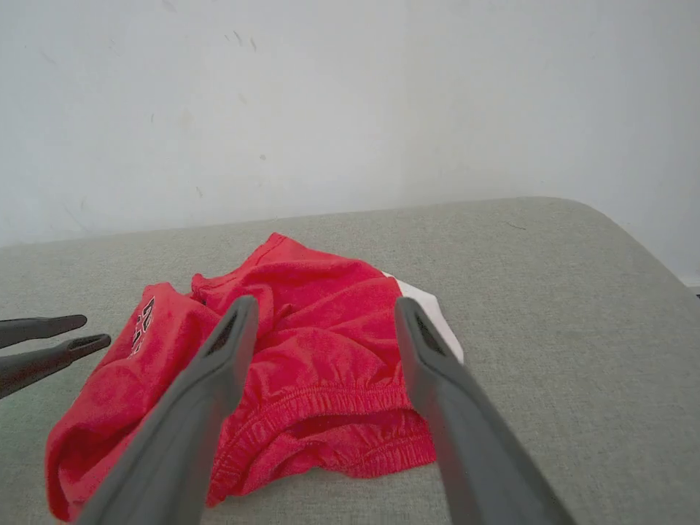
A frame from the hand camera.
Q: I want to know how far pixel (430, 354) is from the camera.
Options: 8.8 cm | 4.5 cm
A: 8.8 cm
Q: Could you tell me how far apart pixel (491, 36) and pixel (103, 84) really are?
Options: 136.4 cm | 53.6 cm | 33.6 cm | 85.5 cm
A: 53.6 cm
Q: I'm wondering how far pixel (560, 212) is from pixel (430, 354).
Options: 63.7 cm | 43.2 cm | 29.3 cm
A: 43.2 cm
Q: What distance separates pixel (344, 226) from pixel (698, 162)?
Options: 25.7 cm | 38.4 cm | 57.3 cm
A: 57.3 cm
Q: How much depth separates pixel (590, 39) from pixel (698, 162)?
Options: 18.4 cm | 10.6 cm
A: 10.6 cm
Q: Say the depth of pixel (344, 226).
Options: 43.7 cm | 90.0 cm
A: 43.7 cm
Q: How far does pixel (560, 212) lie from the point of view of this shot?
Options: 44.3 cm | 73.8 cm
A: 44.3 cm
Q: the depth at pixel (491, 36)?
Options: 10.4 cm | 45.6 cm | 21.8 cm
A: 45.6 cm
